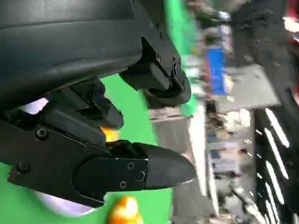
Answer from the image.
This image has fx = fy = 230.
[request] Quick check: how far is pixel x=281, y=43 from pixel x=289, y=169 (feet)?
[reply] roughly 9.0 feet
[request] Looking at this photo, would you say pixel x=254, y=104 is nearer to the camera than pixel x=281, y=43? Write 1 for yes and 0 for no.
[reply] 1
[request] What is the distance between the camera and pixel x=283, y=154 (feet)?
[reply] roughly 13.2 feet
[request] What's the z-distance of pixel x=279, y=24 from the camera (feet)?
[reply] roughly 7.6 feet
[request] whats closer to the camera pixel x=289, y=169 or pixel x=196, y=88
[reply] pixel x=196, y=88
